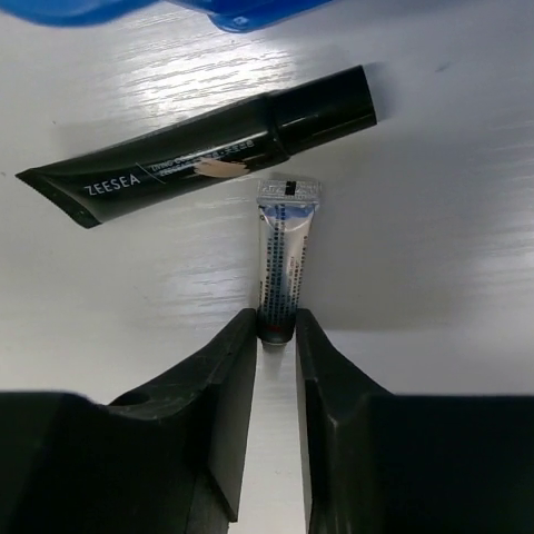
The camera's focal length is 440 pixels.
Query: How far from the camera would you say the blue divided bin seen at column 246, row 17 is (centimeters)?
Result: approximately 10.6 cm
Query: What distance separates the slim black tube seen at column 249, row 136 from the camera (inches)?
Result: approximately 4.3 in
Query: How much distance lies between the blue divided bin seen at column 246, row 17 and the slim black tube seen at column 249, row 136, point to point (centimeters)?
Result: approximately 2.9 cm
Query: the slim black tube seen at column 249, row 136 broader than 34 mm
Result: no
